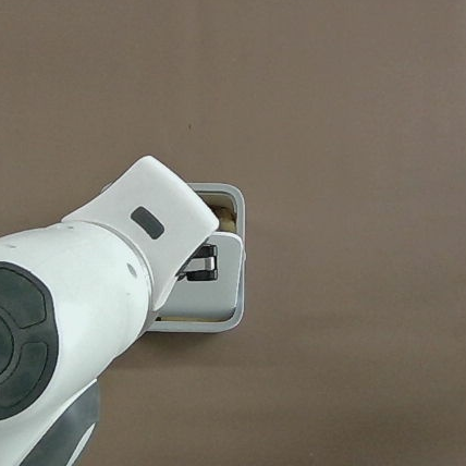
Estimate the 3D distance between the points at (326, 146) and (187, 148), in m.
0.166
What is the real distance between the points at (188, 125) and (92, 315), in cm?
57.7
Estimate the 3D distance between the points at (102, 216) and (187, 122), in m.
0.471
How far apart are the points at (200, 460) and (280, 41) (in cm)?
51.4
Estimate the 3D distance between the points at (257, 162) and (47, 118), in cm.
25.8
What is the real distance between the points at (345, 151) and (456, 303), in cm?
22.2
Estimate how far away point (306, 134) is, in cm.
90.1
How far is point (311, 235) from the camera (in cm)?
88.5
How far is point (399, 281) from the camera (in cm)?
88.4
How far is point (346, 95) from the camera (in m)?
0.914
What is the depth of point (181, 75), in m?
0.915
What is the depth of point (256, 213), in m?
0.889
